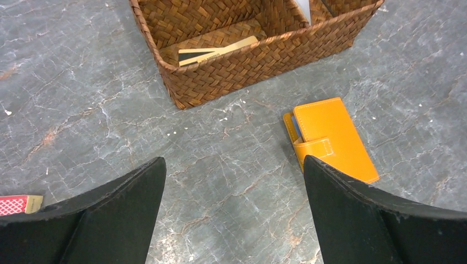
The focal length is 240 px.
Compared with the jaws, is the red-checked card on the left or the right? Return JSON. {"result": "left"}
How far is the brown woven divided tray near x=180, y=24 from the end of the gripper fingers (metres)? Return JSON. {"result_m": 0.208}
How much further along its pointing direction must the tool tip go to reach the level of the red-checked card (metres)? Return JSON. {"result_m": 0.008}
